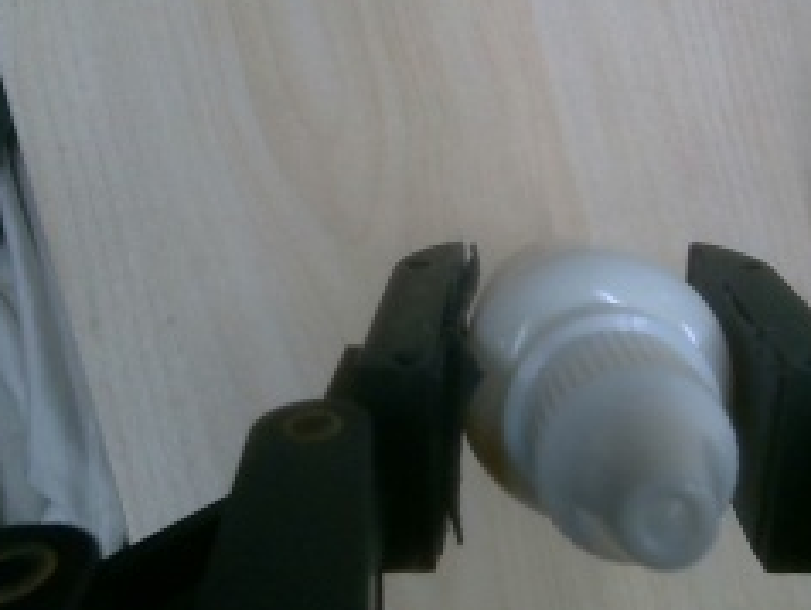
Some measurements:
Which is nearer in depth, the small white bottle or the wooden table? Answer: small white bottle
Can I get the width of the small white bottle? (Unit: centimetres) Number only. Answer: 2.8
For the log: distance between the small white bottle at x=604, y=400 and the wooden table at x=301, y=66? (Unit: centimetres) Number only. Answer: 11.1
